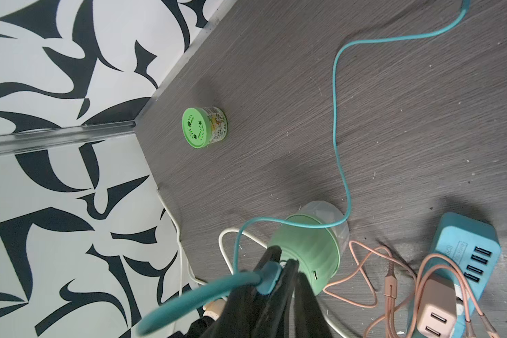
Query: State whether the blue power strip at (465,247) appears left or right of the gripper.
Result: right
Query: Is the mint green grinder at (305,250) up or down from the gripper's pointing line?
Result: down
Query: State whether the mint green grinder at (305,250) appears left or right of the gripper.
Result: right
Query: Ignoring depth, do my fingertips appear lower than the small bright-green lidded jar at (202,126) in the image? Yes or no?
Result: yes
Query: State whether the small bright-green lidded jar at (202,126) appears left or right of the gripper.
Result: left
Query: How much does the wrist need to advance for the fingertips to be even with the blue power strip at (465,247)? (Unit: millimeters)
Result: 109
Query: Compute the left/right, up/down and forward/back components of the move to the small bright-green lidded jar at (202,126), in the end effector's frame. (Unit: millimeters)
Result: left by 143, then down by 51, then forward by 306
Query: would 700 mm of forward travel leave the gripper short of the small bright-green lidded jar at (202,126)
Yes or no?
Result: no
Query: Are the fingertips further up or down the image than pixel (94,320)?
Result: up
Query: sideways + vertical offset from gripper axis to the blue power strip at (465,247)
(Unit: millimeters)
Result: right by 184, then down by 99
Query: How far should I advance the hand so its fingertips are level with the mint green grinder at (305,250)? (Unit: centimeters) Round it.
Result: 12
